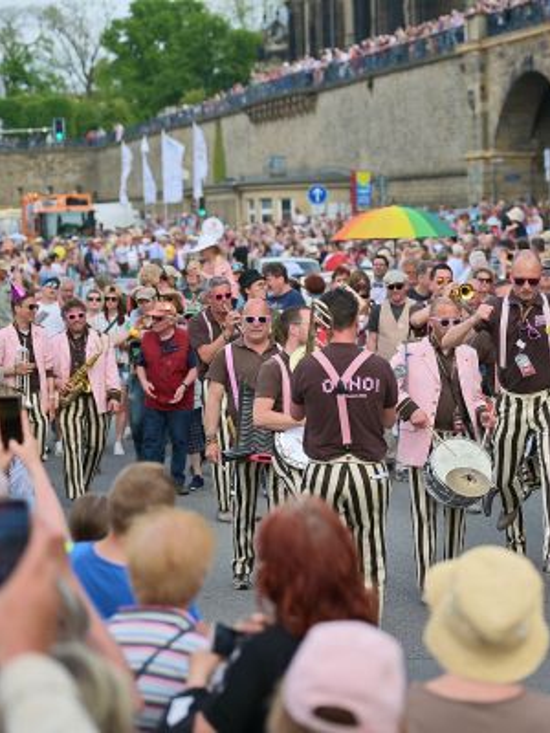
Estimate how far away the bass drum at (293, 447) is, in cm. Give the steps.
Edge pixels: (297, 425), (297, 469)
Actual size: about 24.6 cm
Apparent size = 469 - 425 = 44 px
Focal length: about 1630 px
Distance from the camera = focal length * actual size / apparent size = 1630 * 24.6 / 44 = 911.3 cm
